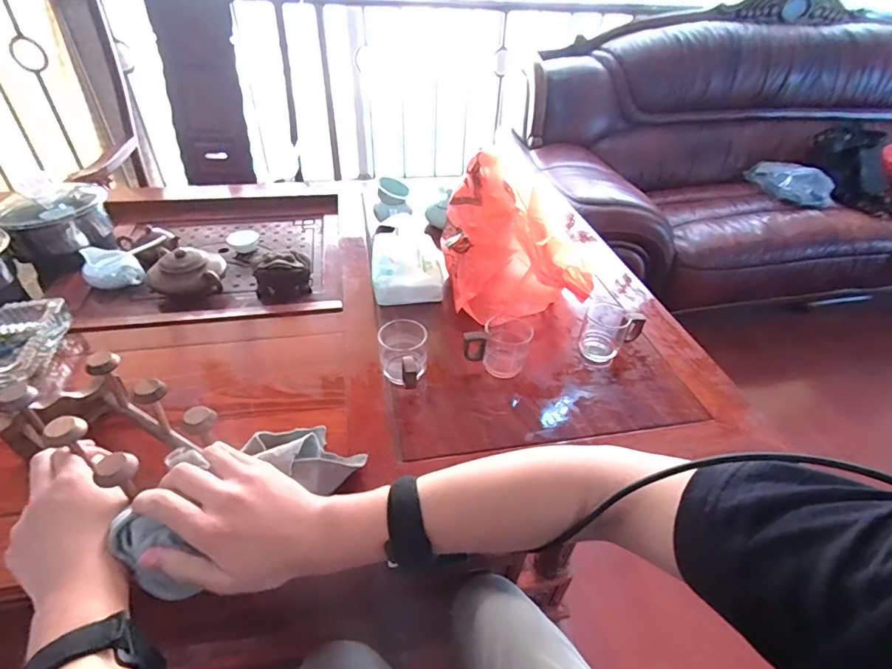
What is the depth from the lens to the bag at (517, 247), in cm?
65.7
